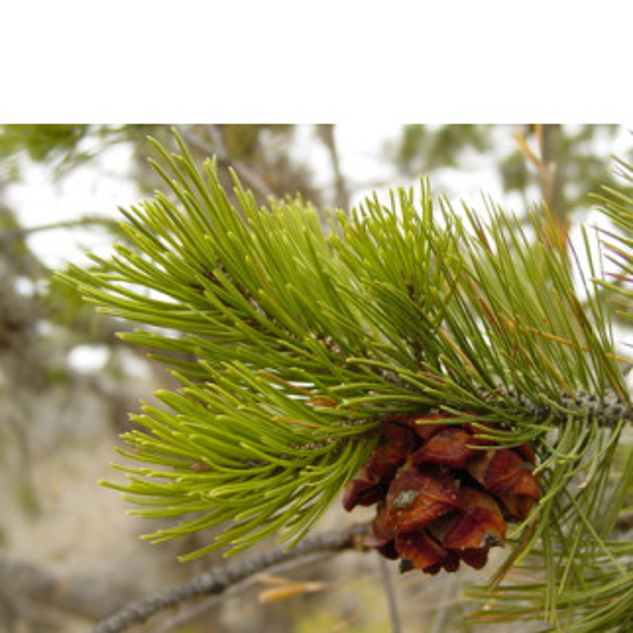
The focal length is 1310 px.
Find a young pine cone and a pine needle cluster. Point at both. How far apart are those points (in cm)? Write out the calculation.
Young pine cone: at (441, 494), depth ≈ 28.3 cm
Pine needle cluster: at (443, 348), depth ≈ 29.5 cm
Difference in the image plane ≈ 3.2 cm
Depth difference = 29.5 − 28.3 = 1.2 cm
Straight-line distance = √(difference in the image plane² + depth difference²) = √(3.2² + 1.2²) = 3.4 cm
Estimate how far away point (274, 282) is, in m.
0.283
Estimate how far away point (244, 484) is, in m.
0.269
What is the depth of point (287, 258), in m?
0.282
